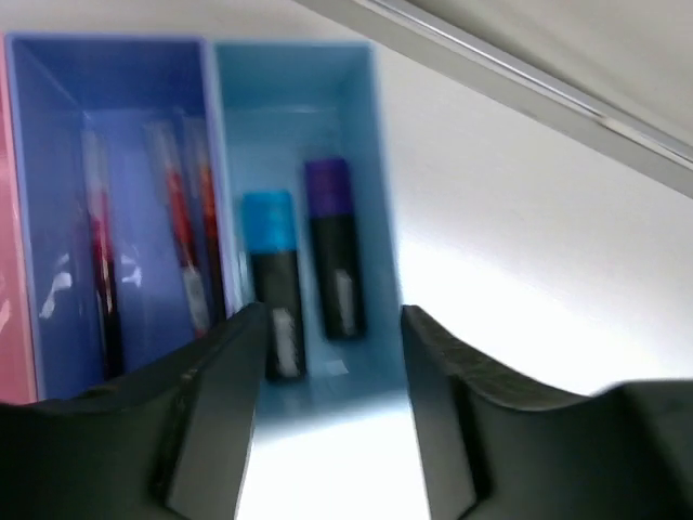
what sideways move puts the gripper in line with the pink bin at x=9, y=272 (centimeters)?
16.8 centimeters left
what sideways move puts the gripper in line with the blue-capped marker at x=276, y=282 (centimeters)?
3.3 centimeters left
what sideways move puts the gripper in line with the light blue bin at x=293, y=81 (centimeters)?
2.2 centimeters left
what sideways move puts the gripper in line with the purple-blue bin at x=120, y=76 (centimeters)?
10.0 centimeters left
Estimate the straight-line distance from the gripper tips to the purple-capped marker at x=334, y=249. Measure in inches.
about 3.7 inches
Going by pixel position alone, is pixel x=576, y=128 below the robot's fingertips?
no
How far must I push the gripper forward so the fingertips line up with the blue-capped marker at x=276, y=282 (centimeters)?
about 5.7 centimeters
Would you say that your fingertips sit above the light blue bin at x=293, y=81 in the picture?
no
